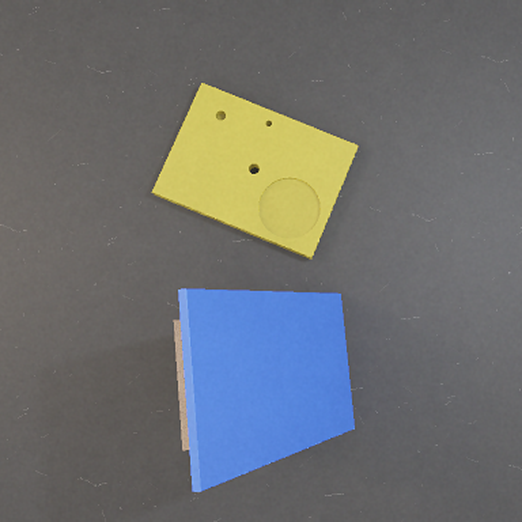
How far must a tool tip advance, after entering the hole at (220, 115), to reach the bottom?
0.3 inches

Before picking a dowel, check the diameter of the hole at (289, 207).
2.0 inches

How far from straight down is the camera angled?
8 deg

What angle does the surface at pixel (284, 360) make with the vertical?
31 deg

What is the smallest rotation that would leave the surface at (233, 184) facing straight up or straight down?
0 deg

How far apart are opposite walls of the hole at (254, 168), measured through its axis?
0.4 inches

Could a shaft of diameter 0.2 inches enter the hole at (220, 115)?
yep

